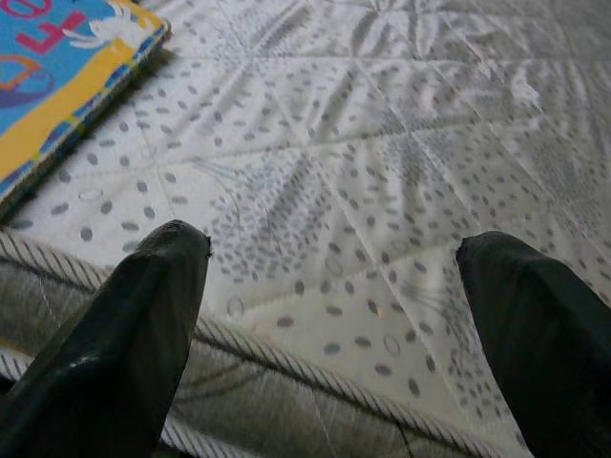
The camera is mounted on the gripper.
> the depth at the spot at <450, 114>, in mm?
356mm
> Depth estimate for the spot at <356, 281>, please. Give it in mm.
224mm
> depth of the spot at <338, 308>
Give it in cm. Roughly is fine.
21cm
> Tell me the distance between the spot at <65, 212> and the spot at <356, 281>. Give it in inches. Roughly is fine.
6in
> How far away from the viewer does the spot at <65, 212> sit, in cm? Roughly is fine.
19cm
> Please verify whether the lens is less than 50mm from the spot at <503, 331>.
no
